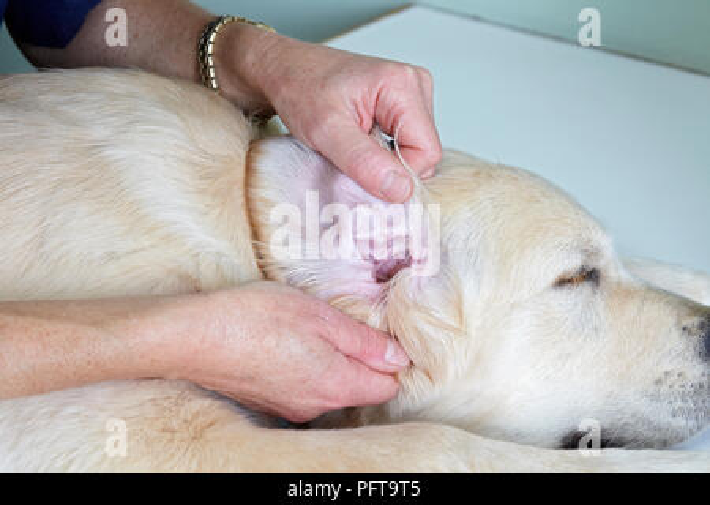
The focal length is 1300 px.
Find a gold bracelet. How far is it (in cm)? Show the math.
Position in the image: (210, 46)
Edges: (201, 76), (237, 16)
Size in the image = √((237 − 201)² + (76 − 16)²) = 70 px
True size ≈ 5.0 cm
Depth = focal length × true size / size in the image = 1300 × 5.0 / 70 = 92.9 cm
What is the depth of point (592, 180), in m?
1.133
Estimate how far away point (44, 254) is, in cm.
75.3
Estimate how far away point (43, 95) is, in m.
0.818
